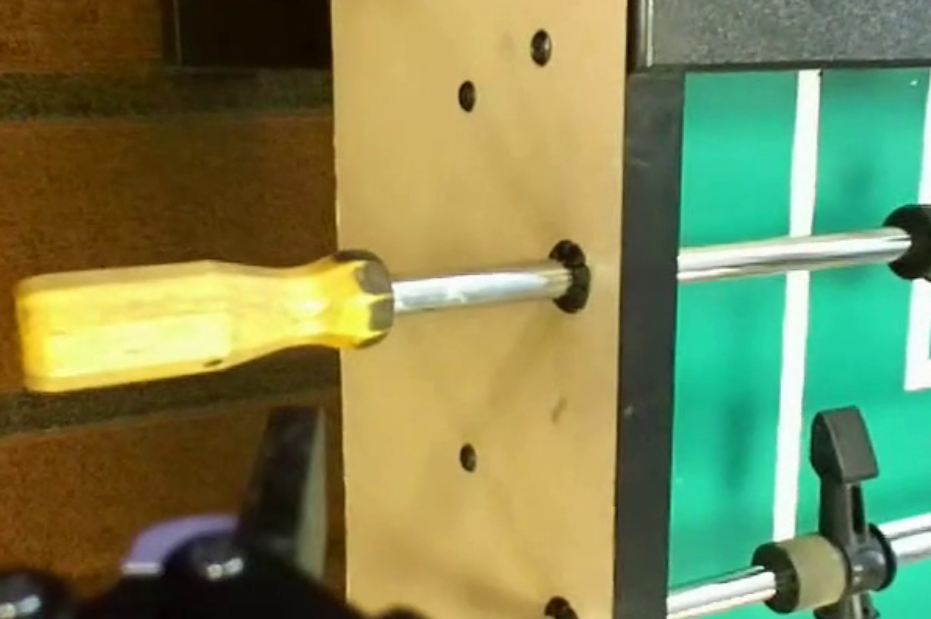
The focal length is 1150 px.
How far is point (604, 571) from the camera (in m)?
0.45
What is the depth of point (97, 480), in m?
1.25
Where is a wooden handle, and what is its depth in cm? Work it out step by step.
Pixel: (172, 321)
Edge pixels: (20, 336), (391, 302)
Apparent span = sqrt((391 - 20)^2 + (336 - 302)^2) = 373 px
Physical span: about 12.4 cm
Distance = focal length * physical span / apparent span = 1150 * 12.4 / 373 = 38.2 cm
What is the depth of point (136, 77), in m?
1.18
